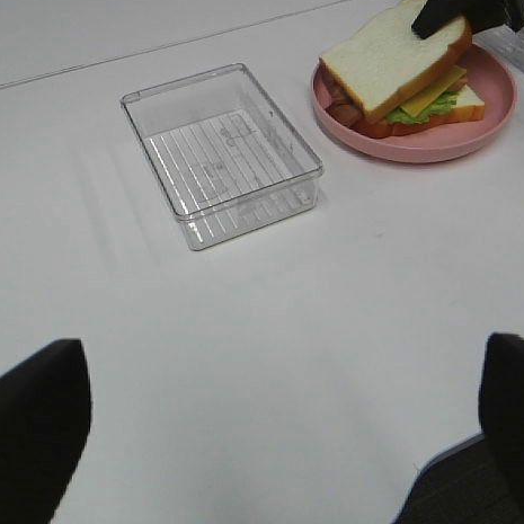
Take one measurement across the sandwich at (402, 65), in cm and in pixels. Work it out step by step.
Physical span ≈ 13.6 cm
Endpoints: (324, 81), (460, 55)
Apparent span = √((460 − 324)² + (81 − 55)²) = 138 px
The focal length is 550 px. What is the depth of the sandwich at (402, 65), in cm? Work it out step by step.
Depth = focal length × physical span ÷ apparent span = 550 × 13.6 ÷ 138 = 54.2 cm
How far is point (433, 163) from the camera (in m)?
0.540
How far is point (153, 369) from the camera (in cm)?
40.4
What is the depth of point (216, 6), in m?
0.773
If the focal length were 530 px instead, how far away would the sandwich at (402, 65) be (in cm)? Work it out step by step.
Depth = focal length × physical span ÷ apparent span = 530 × 13.6 ÷ 138 = 52.2 cm
